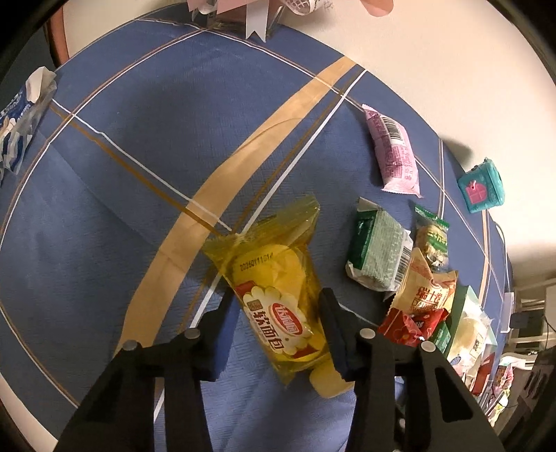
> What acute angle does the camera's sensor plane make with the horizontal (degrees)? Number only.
23
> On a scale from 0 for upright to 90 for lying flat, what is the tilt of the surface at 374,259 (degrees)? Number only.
88
